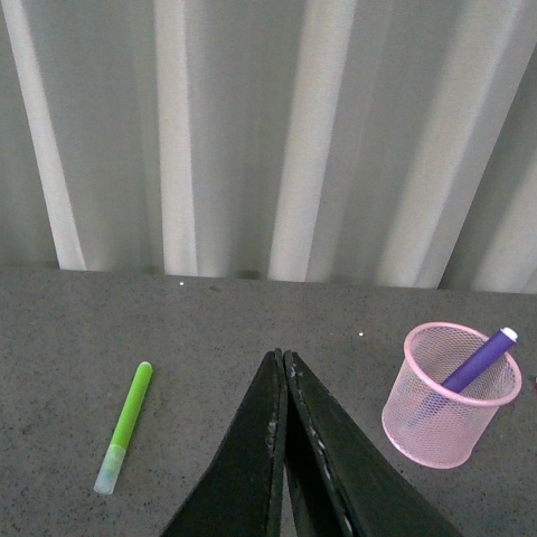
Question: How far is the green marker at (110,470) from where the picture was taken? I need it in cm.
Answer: approximately 35.7 centimetres

